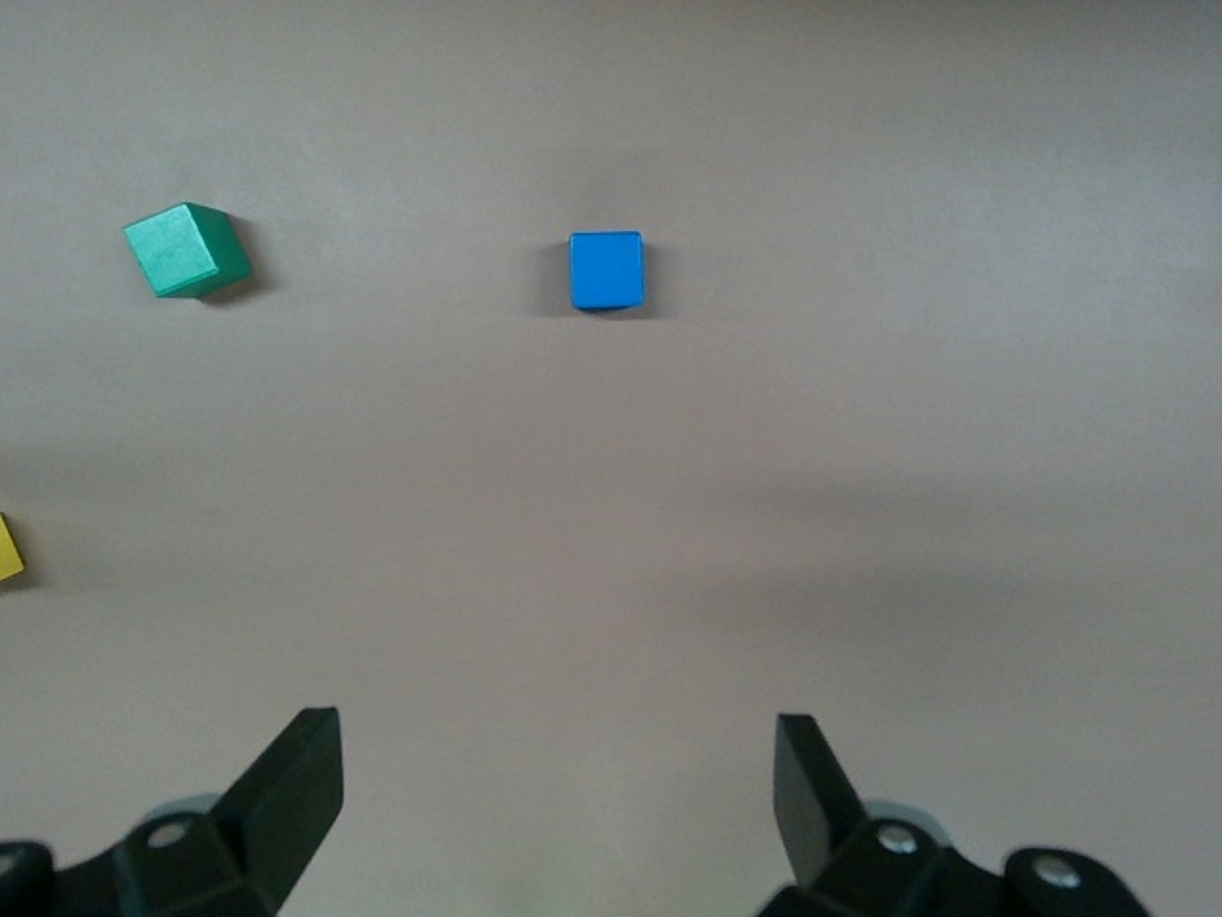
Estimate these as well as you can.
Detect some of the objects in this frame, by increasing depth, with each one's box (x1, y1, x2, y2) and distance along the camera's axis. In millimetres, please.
- green cube: [124, 203, 252, 298], 490 mm
- blue cube: [569, 231, 645, 311], 502 mm
- yellow cube: [0, 514, 25, 581], 565 mm

